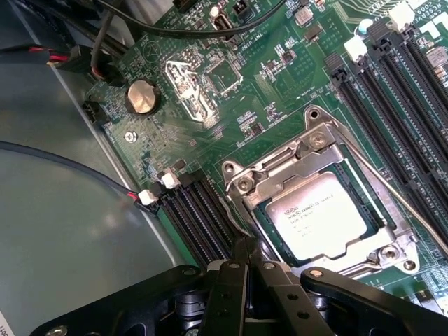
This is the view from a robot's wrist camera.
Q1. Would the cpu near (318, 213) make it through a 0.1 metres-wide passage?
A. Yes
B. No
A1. A

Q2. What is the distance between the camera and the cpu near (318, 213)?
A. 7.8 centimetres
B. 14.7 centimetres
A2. B

